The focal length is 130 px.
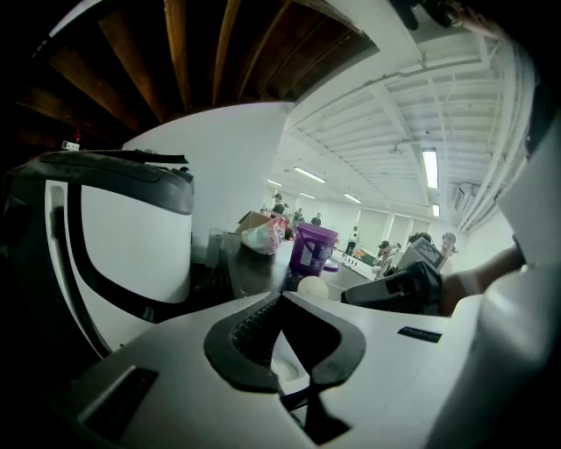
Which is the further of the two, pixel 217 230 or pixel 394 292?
pixel 217 230

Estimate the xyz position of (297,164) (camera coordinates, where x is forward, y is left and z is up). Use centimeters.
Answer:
(391.6, -57.8, 194.2)

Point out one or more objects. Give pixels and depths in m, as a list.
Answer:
- scoop (313, 287): 0.182 m
- tub (311, 247): 0.443 m

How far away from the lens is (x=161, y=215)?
0.246m

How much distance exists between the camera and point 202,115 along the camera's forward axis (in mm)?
1046

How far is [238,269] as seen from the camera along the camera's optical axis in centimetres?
35.7

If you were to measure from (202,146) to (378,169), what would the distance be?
139.64 inches

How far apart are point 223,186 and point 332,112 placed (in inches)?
73.08

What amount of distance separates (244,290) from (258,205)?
4.938 feet

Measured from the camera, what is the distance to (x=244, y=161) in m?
1.450

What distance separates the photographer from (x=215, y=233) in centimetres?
112.6

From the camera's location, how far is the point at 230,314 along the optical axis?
68mm

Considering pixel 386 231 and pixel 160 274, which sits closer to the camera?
pixel 160 274

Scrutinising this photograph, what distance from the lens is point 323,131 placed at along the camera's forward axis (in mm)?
2026

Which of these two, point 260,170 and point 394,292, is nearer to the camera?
point 394,292

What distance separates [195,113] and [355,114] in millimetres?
2014

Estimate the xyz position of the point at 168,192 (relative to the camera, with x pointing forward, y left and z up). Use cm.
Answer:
(26.2, 26.6, 8.2)

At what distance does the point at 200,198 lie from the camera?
1.309m
